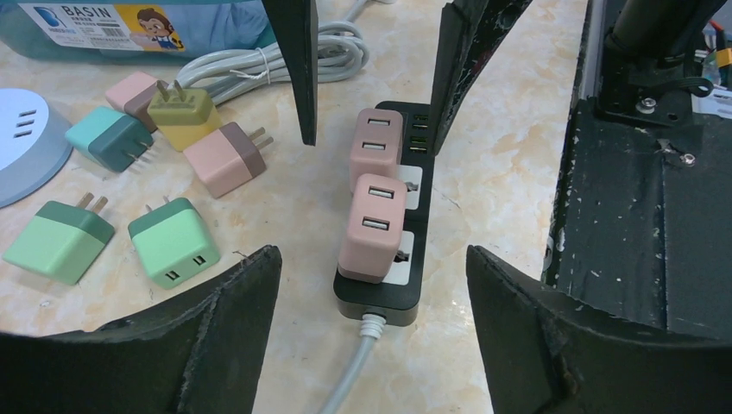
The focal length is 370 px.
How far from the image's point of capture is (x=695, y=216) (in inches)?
9.73

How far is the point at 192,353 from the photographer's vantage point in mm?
77

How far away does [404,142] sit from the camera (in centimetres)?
26.0

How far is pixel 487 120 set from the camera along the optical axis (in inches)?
12.21

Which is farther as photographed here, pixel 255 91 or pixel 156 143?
pixel 255 91

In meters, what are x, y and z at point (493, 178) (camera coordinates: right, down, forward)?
(0.091, -0.022, 0.279)

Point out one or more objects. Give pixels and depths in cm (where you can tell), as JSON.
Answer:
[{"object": "black rail", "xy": [647, 198], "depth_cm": 26.0}, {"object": "black power strip", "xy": [413, 177], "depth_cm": 24.4}, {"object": "grey cord", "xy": [354, 366]}, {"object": "green USB ports", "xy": [419, 140], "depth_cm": 26.2}]

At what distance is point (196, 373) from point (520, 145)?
279mm

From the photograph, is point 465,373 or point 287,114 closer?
point 465,373

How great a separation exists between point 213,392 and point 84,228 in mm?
215

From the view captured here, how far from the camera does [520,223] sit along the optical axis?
257 millimetres

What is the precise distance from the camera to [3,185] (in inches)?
10.64

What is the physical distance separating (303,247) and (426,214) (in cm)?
8.7

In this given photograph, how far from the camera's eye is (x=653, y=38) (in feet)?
0.985

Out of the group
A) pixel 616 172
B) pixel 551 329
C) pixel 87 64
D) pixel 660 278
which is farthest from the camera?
pixel 87 64

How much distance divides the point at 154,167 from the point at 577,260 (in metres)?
0.318

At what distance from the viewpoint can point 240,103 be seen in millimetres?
332

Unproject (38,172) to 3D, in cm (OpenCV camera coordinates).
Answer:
(-25.7, -2.7, 28.3)
